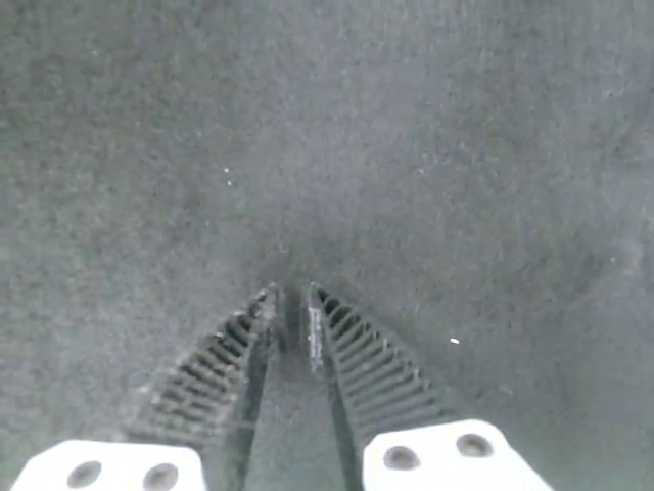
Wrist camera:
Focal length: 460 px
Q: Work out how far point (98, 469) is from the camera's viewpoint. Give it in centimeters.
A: 7.1
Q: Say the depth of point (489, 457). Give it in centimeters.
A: 7.2
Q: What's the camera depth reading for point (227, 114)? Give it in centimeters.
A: 12.0
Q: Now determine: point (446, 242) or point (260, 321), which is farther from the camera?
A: point (446, 242)
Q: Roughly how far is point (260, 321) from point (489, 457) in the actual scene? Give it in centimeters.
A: 5.5
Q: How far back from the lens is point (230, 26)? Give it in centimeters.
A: 11.7
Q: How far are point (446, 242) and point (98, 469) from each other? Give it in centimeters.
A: 9.8
